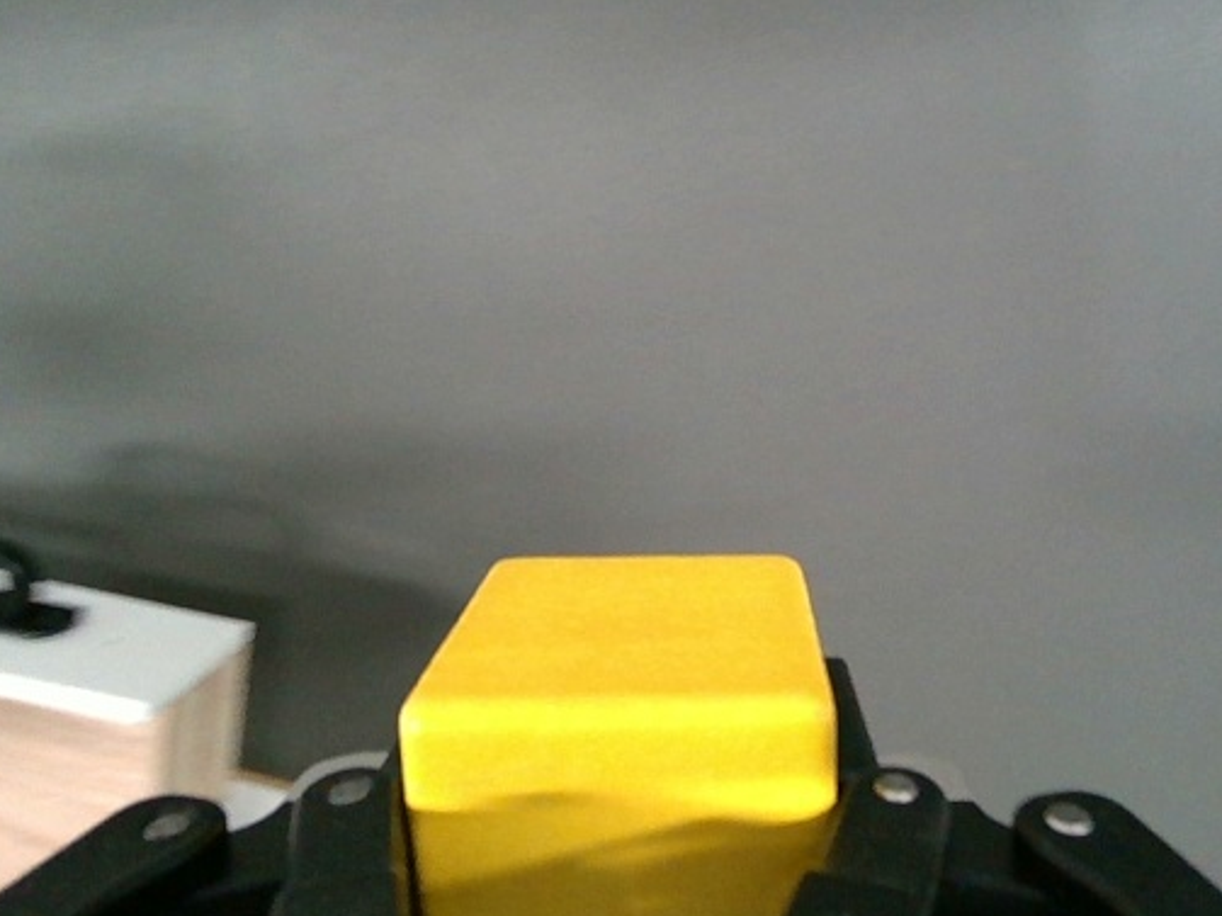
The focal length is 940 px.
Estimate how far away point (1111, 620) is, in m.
0.534
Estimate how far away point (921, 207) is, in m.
0.485
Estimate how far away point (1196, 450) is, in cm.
50.7
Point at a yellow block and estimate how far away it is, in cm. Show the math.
Position in the image: (620, 717)
Endpoints: (404, 761), (834, 761)
Apparent size = 834 − 404 = 430 px
True size ≈ 4.8 cm
Depth = focal length × true size / apparent size = 940 × 4.8 / 430 = 10.5 cm
